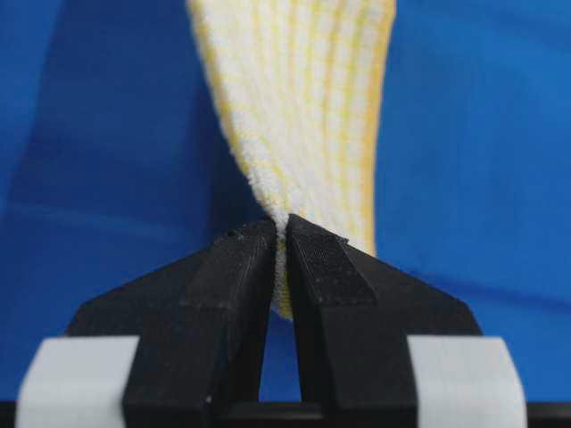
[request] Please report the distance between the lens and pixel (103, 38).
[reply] Approx. 29.7 centimeters
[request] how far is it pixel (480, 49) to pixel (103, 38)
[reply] Approx. 21.4 centimeters
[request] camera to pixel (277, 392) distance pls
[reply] Approx. 28.1 centimeters
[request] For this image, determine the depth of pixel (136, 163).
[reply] Approx. 29.0 centimeters
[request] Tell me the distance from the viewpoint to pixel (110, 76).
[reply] Approx. 29.6 centimeters
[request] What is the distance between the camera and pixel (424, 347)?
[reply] Approx. 8.2 centimeters
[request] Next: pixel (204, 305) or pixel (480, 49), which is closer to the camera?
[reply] Pixel (204, 305)
